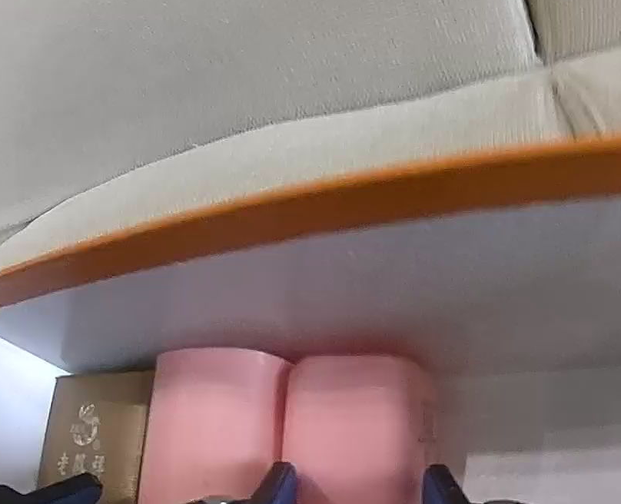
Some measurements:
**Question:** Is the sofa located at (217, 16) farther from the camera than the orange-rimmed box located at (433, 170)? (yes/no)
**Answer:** yes

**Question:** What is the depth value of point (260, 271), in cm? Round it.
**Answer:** I'd say 14 cm.

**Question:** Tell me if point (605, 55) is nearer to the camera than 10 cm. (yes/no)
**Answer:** no

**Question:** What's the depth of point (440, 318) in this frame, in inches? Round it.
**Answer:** 6 in.

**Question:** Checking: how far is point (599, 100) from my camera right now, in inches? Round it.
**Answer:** Somewhere near 10 in.

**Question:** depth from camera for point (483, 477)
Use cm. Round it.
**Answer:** Looks like 15 cm.

